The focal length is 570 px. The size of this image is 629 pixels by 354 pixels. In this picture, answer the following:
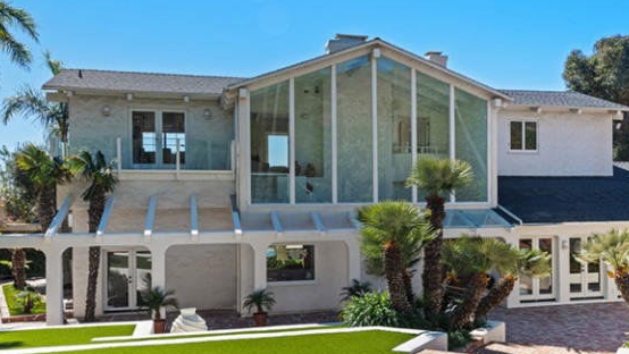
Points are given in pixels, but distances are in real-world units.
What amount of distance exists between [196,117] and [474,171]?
10.7m

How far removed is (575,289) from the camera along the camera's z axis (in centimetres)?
2116

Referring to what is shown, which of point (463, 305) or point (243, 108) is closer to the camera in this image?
point (463, 305)

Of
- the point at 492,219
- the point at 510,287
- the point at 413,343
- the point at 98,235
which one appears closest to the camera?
the point at 413,343

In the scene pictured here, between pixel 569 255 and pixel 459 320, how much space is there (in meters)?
9.67

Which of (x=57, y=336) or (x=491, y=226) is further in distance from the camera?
(x=491, y=226)

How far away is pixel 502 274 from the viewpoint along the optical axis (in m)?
13.8

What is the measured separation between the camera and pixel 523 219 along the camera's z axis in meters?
20.2

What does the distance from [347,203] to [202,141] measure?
5.90 meters

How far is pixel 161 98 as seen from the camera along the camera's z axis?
2164 centimetres

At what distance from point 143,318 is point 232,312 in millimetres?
3042

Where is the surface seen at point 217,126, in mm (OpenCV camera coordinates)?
(-3627, -1889, 22151)

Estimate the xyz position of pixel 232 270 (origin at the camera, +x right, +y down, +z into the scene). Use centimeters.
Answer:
(-313, 363, 2204)

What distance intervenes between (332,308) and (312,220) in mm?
3740

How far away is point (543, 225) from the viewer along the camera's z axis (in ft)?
65.2

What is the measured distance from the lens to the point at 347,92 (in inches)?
805

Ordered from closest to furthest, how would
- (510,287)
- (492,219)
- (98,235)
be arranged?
(510,287)
(98,235)
(492,219)

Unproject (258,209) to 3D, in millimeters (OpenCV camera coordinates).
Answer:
(-1880, 1128, 19625)

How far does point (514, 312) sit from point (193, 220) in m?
11.5

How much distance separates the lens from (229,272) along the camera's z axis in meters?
22.0

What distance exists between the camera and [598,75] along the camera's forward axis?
1993 inches

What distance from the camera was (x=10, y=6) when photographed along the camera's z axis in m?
20.2

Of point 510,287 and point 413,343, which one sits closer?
point 413,343
